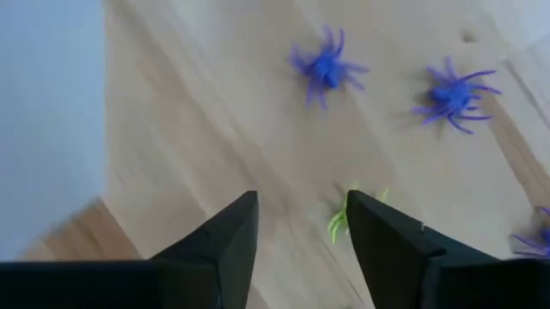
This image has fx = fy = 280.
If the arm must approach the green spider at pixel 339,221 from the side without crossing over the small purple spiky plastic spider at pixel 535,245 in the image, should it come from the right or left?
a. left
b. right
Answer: a
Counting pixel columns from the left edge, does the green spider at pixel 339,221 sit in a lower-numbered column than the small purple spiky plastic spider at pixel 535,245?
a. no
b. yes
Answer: b
